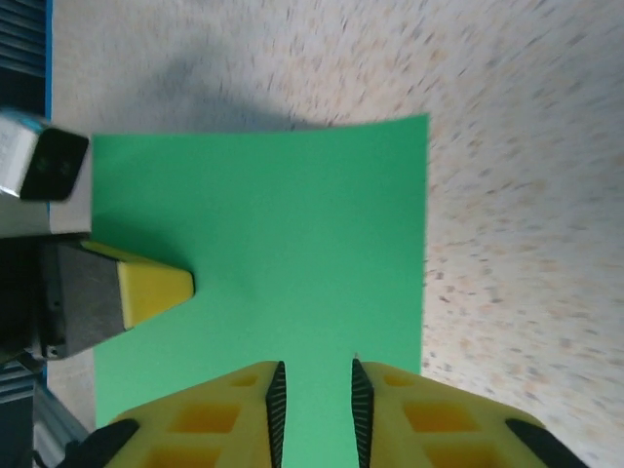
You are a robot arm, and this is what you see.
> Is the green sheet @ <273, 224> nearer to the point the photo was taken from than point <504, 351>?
no
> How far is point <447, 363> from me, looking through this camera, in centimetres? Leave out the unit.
16.1
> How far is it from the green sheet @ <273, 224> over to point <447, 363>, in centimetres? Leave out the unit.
11.0
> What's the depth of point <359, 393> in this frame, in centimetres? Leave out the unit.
8.0
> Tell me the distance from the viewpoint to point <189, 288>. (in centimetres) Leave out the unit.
21.2
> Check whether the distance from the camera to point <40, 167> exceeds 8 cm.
yes
